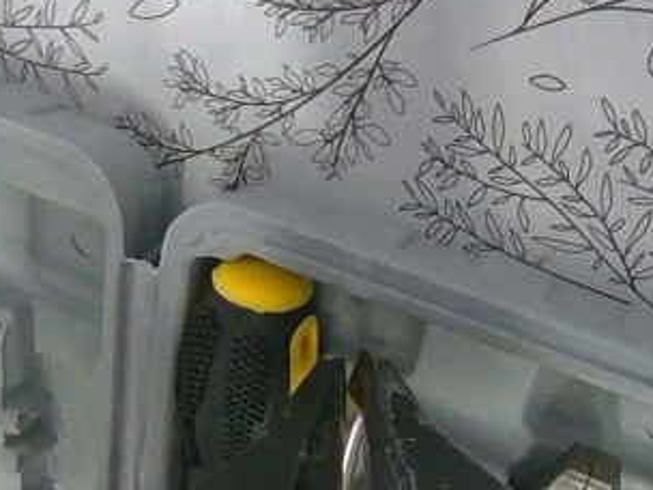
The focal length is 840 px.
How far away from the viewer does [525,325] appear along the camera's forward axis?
0.130m

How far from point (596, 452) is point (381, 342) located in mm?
44

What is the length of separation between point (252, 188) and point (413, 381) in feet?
0.161

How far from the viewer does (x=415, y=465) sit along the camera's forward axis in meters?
0.094

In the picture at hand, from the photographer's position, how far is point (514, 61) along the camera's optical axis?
13.8 cm

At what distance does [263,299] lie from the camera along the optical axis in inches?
5.71

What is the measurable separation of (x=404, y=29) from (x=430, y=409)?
0.232 ft

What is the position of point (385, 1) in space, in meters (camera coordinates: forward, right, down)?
(0.143, 0.010, -0.041)

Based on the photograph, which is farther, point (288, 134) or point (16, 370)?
point (16, 370)

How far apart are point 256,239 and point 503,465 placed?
6.5cm

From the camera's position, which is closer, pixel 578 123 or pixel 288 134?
pixel 578 123

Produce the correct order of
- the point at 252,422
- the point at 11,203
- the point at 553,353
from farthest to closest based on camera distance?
the point at 11,203 → the point at 252,422 → the point at 553,353

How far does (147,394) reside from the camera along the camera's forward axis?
16.8 centimetres

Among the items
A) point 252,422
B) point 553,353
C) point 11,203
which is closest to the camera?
point 553,353

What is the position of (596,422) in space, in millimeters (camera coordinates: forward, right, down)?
(148, 48, 32)

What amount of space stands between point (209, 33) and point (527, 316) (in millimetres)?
79

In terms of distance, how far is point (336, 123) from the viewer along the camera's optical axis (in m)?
0.155

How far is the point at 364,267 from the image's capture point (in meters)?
0.137

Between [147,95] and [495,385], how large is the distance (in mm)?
88

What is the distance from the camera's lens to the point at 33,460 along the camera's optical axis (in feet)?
0.691

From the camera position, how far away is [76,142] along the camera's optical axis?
0.528 feet

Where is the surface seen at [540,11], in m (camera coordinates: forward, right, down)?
(0.133, 0.034, -0.037)
